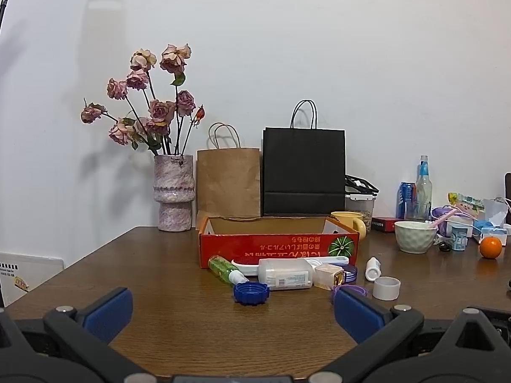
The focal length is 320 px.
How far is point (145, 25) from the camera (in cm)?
99.1
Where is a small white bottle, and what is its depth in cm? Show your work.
Pixel: (283, 274)
Edges: (258, 274), (313, 273)
Span in the image = sqrt((313 - 258)**2 + (274 - 273)**2) = 55 px
Real span ~ 9.2 cm
Distance = focal length * real span / span in the image = 320 * 9.2 / 55 = 53.5 cm
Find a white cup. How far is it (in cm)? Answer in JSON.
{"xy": [387, 287], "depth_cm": 44.6}
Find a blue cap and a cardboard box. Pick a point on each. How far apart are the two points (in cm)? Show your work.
Blue cap: at (251, 293), depth ~ 45.3 cm
Cardboard box: at (246, 241), depth ~ 62.0 cm
Gap across the image ~ 6.0 cm
Depth gap = 62.0 - 45.3 = 16.7 cm
Total distance = sqrt(gap across the image**2 + depth gap**2) = sqrt(6.0**2 + 16.7**2) = 17.7 cm
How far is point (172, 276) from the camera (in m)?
0.585
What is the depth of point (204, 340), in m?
0.360
